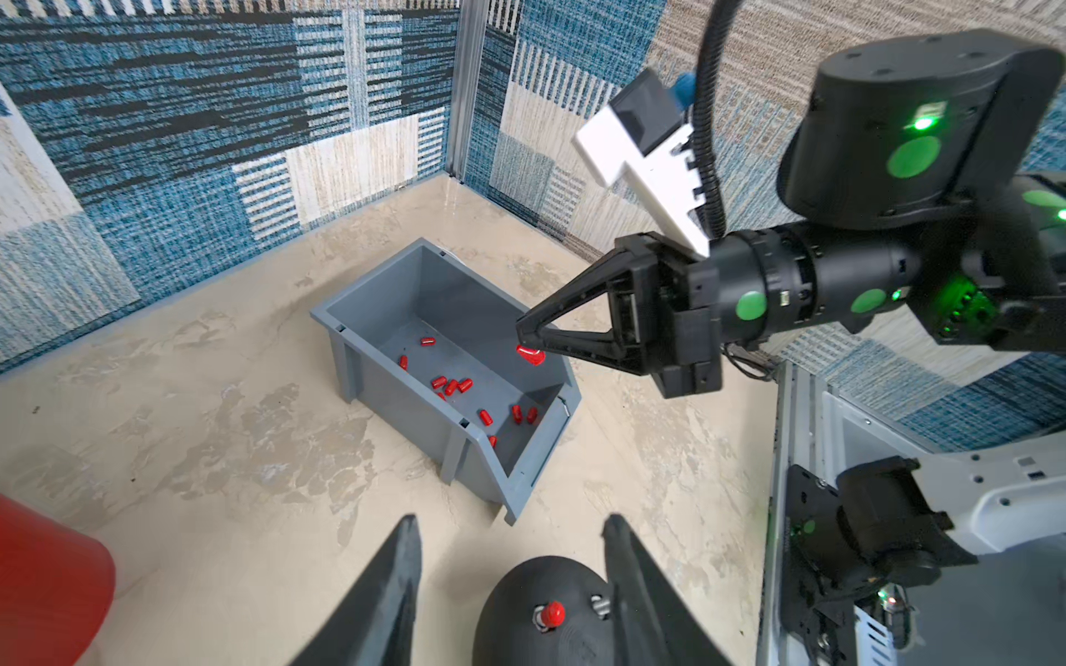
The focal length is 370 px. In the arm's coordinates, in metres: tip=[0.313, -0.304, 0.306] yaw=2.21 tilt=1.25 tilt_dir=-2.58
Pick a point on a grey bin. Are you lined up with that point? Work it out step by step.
Grey bin: pixel (392, 404)
Where the gripper would land if it went straight down: (438, 657)
Error right in the picture ≈ -0.073 m
Error up in the picture ≈ 0.172 m
Picture right, in the arm's axes = (cos(yaw), sin(yaw)) = (cos(2.21), sin(2.21)) = (-0.597, 0.803)
Picture up, in the arm's axes = (-sin(yaw), cos(yaw)) = (-0.803, -0.597)
Move = error right · picture right + error up · picture up = -0.073 · (-0.597, 0.803) + 0.172 · (-0.803, -0.597) = (-0.095, -0.161) m
New position = tip + move = (0.313, -0.304) + (-0.095, -0.161) = (0.218, -0.465) m
Distance to move = √((-0.095)² + (-0.161)²) = 0.187 m
Lined up (within 0.02 m)? 0.187 ≥ 0.02, so no
